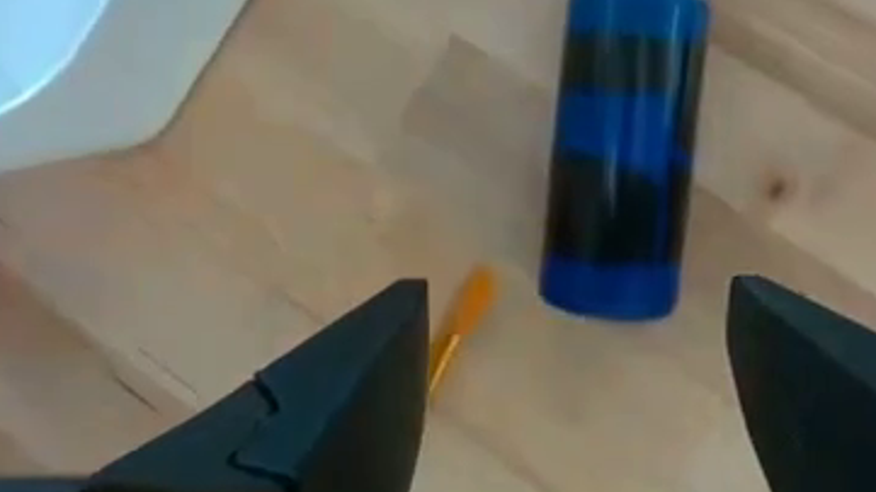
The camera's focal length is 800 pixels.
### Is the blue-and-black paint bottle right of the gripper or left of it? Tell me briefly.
My answer: right.

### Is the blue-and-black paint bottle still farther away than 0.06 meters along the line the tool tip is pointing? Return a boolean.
True

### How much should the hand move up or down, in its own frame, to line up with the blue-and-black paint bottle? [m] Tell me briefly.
Roughly 0.017 meters up.

